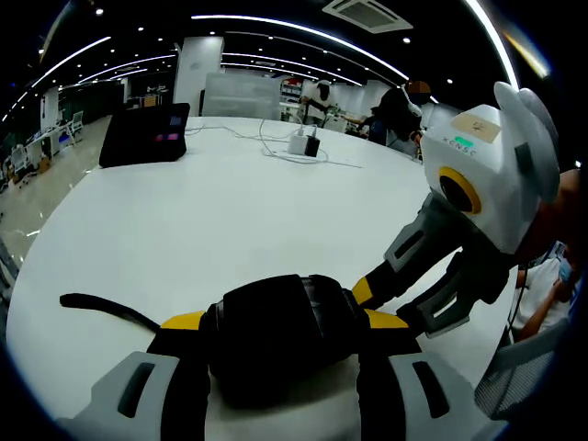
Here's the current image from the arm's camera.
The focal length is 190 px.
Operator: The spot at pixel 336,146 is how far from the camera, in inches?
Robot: About 28 in
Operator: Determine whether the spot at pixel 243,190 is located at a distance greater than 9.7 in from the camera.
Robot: Yes
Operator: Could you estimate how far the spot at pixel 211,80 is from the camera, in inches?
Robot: About 32 in
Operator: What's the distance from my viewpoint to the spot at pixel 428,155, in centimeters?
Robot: About 8 cm
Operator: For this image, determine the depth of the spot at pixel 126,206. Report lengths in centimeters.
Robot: About 21 cm
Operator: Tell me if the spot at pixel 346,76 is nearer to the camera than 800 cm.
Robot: Yes
